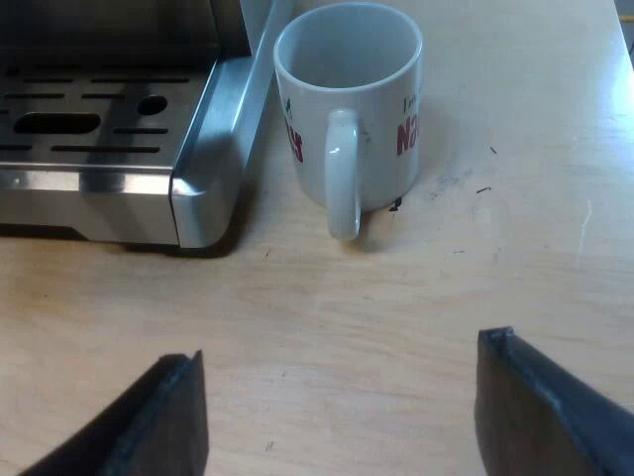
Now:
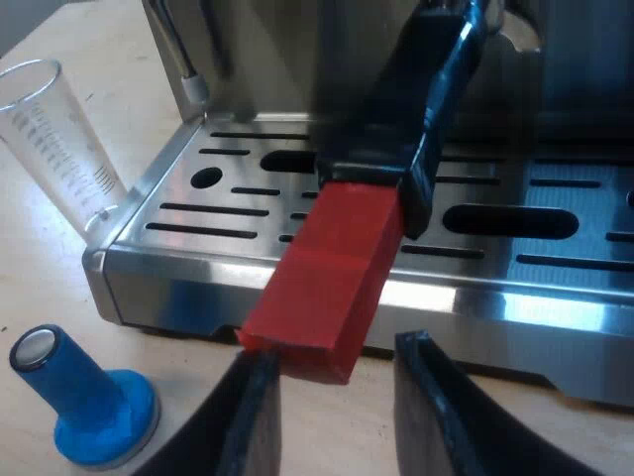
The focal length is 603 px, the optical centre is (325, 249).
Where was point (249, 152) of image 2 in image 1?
out of view
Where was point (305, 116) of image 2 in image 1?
out of view
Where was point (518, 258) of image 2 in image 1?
[54, 148]
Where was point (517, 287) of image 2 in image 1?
[46, 166]
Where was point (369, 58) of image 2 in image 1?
out of view
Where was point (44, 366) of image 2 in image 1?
out of view
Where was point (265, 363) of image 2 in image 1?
on the gripper
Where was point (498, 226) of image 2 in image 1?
[58, 128]
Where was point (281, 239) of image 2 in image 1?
out of view
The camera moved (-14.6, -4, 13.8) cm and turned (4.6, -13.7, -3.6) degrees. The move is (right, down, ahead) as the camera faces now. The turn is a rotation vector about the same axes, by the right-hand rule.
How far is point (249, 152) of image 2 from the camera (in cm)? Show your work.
Match in image 1: out of view, so can't triangulate
Depth: about 35.0 cm
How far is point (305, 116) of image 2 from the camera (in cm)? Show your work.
Match in image 1: out of view, so can't triangulate
Depth: about 35.7 cm
